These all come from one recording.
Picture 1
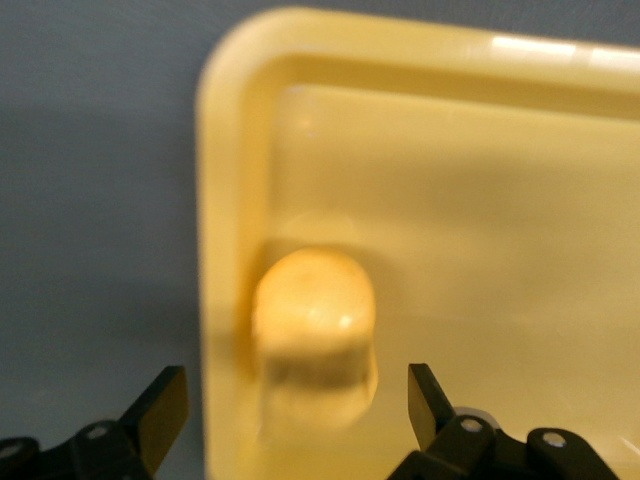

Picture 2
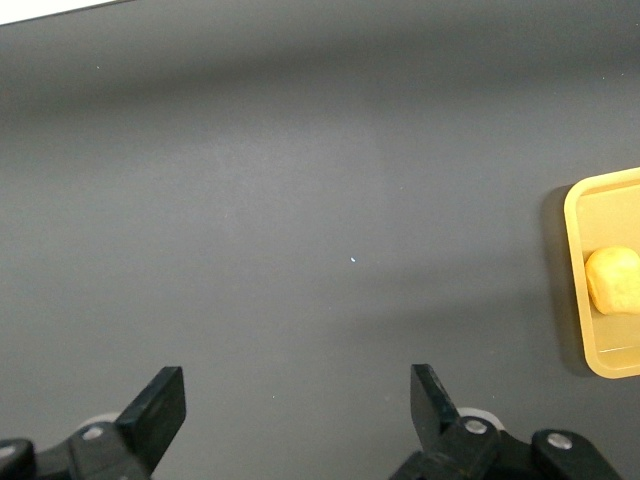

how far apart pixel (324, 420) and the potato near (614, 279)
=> About 41.9 cm
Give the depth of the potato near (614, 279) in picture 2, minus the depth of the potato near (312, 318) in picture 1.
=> 30.4 cm
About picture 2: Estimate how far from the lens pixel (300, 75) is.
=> About 50.5 cm
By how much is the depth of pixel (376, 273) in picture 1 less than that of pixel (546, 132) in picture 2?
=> 29.9 cm
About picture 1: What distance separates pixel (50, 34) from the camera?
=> About 16.3 cm
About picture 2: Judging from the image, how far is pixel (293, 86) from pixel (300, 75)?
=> About 1.7 cm
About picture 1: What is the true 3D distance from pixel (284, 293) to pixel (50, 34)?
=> About 14.8 cm
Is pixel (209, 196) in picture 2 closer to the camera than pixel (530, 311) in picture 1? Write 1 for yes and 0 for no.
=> 0
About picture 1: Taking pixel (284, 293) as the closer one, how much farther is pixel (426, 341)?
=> About 5.1 cm
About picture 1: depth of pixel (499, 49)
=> About 14.1 cm
